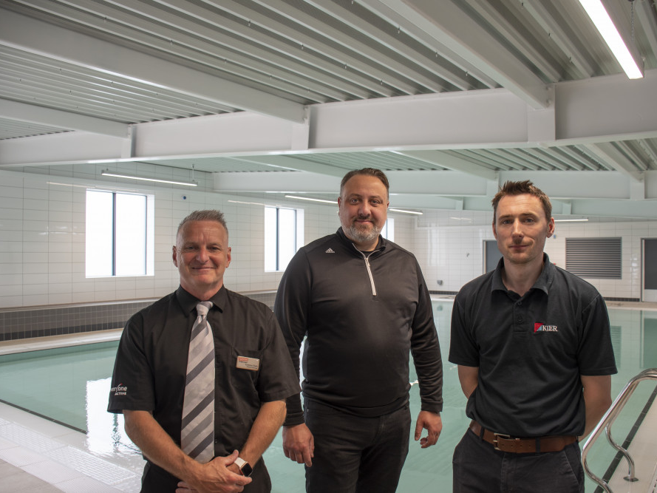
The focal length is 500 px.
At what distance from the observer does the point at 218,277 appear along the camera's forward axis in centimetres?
177

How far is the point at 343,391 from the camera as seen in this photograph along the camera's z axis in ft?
6.53

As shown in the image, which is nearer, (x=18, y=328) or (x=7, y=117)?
(x=7, y=117)

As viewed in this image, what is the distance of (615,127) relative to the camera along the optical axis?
4.44m

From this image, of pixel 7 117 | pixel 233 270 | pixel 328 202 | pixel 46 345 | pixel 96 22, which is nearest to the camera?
pixel 96 22

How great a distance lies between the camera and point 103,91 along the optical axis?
18.3 ft

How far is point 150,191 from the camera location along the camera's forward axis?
11.9 m

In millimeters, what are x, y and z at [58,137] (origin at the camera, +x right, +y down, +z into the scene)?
(-4375, -1759, 8278)

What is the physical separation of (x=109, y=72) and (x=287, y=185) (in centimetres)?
691

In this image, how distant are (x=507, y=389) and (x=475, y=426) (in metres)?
0.21

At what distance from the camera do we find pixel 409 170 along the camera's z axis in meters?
10.0

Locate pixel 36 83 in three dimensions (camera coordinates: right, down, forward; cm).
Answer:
(-307, -172, 538)

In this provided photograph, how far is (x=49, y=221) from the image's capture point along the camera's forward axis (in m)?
10.2

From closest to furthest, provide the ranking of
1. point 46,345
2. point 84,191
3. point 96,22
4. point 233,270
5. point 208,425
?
point 208,425
point 96,22
point 46,345
point 84,191
point 233,270

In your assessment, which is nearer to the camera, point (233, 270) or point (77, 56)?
point (77, 56)

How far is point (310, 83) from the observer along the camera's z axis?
508 centimetres

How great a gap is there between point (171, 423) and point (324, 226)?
15652 millimetres

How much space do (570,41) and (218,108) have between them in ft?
12.9

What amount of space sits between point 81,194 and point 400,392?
10.4m

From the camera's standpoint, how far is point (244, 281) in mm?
14183

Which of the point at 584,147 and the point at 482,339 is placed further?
the point at 584,147

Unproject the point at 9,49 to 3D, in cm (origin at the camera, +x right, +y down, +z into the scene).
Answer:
(-275, -171, 444)

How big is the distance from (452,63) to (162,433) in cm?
395
